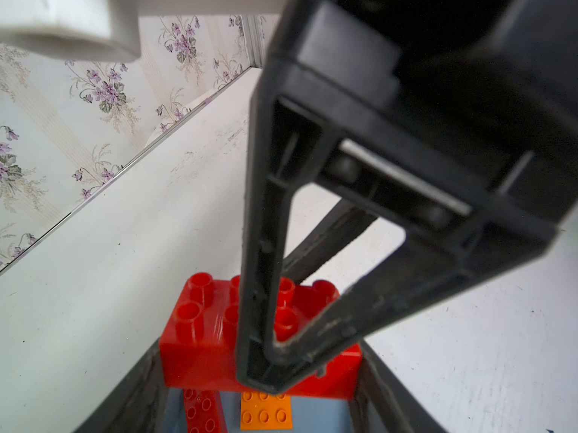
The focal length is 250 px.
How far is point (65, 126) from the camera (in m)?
0.485
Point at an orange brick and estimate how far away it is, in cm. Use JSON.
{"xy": [266, 413], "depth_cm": 23.4}
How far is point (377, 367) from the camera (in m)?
0.075
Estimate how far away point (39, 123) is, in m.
0.453
